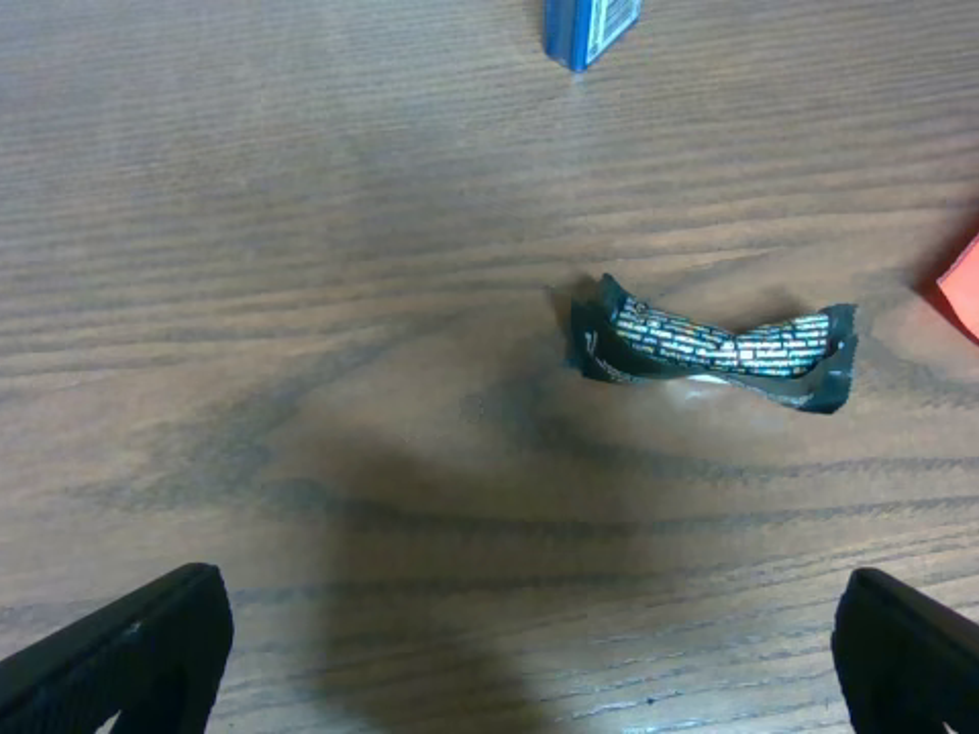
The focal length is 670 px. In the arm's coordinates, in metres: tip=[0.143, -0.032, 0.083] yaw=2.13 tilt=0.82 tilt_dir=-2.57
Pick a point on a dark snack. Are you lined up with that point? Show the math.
Dark snack: pixel (637, 343)
Spot straight below the gripper: (524, 609)
Error right in the image: about 0.030 m
Error up in the image: about 0.069 m
Image right, in the arm's axes = (cos(yaw), sin(yaw)) = (cos(2.13), sin(2.13)) = (-0.531, 0.848)
Image up, in the arm's axes = (-sin(yaw), cos(yaw)) = (-0.848, -0.531)
Move = error right * image right + error up * image up = 0.030 * (-0.531, 0.848) + 0.069 * (-0.848, -0.531) = (-0.074, -0.011) m
Target = tip + move = (0.143, -0.032) + (-0.074, -0.011) = (0.069, -0.043) m
Length of the move = sqrt((-0.074)^2 + (-0.011)^2) = 0.075 m
Lined up (within 0.02 m)? 0.075 >= 0.02, so no
